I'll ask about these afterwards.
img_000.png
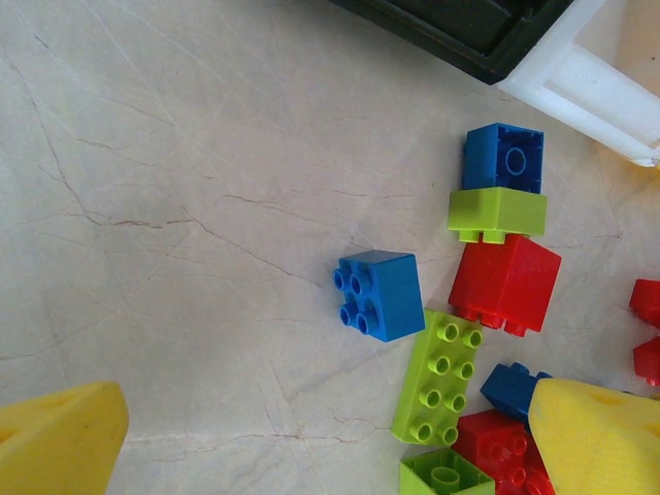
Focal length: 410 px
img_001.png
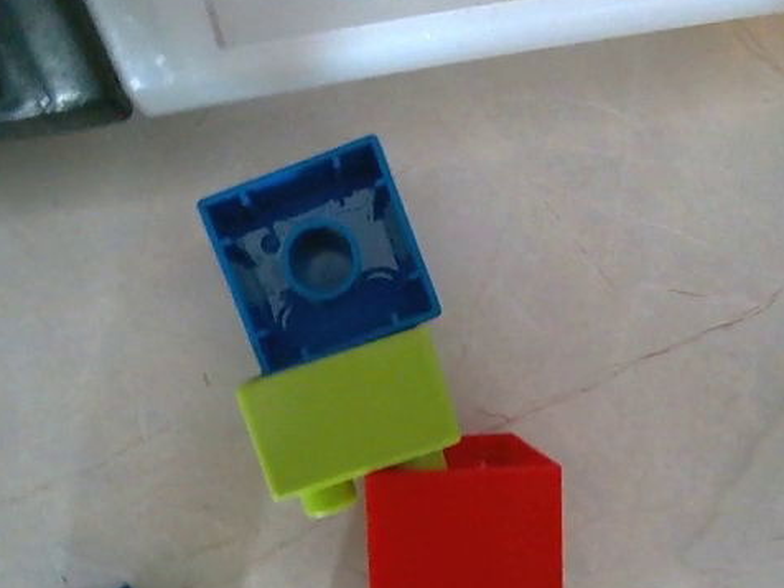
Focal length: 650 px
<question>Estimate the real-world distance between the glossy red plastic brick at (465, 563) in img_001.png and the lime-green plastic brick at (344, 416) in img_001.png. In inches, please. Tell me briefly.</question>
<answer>Somewhere around 1.2in.</answer>
